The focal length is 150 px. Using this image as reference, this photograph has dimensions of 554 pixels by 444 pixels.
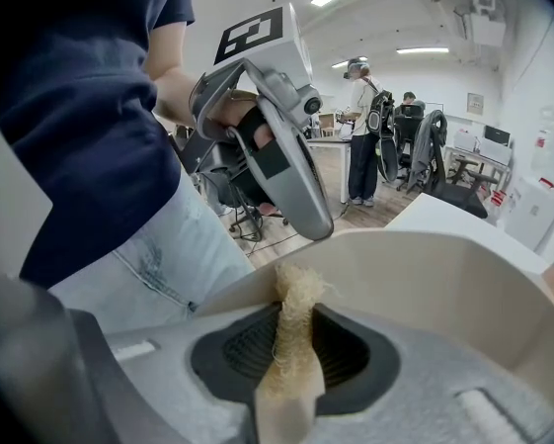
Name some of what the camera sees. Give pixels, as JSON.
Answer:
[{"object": "pan", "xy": [449, 277]}]

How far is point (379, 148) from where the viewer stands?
46.76 inches

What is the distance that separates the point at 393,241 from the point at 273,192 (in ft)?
0.370

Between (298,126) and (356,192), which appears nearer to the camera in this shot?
(298,126)

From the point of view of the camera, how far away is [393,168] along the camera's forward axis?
4.163 feet

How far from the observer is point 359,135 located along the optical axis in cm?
124.3

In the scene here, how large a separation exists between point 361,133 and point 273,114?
5.415ft

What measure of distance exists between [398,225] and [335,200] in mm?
1759

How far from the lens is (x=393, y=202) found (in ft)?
5.274

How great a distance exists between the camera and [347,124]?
1.392m

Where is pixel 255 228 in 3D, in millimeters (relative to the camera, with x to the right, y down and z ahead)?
(-250, 78, 1719)

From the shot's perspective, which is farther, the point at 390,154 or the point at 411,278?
the point at 390,154

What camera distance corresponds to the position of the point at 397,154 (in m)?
1.239

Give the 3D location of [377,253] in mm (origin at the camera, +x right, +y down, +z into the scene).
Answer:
(91, 29, 116)

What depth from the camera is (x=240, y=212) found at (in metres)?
1.993

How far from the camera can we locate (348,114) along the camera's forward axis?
1266mm

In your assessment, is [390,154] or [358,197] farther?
[358,197]

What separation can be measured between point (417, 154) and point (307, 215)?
152.5 centimetres
